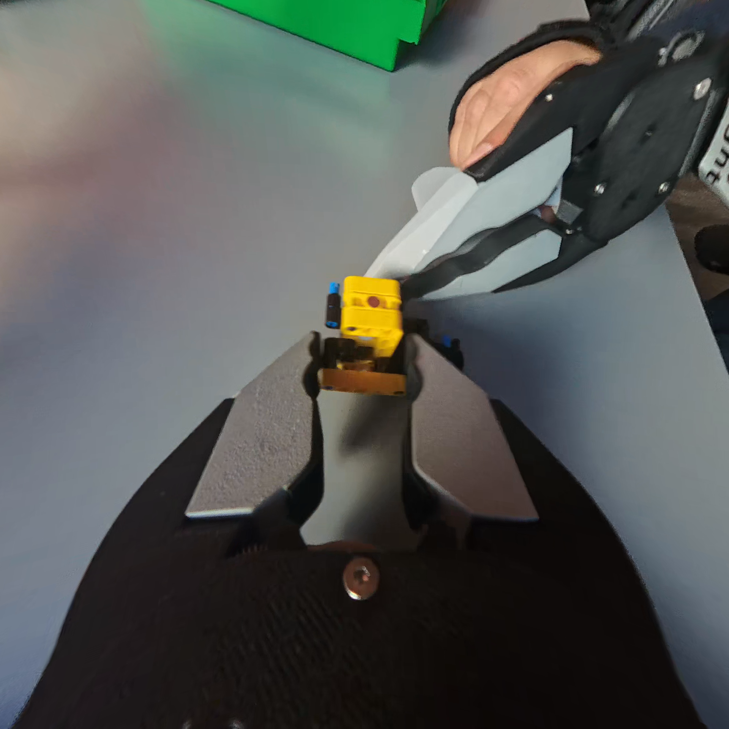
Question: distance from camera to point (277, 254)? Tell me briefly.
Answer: Close to 19.3 centimeters.

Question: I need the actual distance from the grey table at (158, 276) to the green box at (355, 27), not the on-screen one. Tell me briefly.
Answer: Roughly 27.5 centimeters.

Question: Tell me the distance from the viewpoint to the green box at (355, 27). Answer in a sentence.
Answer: The green box at (355, 27) sits about 26.1 centimeters away.

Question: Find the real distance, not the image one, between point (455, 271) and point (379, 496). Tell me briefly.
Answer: About 12.0 centimeters.

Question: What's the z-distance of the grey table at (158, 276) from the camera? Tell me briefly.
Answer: Roughly 17.6 centimeters from the viewpoint.

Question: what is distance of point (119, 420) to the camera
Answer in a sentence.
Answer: The depth is 14.6 centimeters.

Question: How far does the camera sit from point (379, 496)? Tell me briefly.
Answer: Looks like 14.9 centimeters.

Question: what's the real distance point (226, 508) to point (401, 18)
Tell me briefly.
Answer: Best guess: 36.1 centimeters.

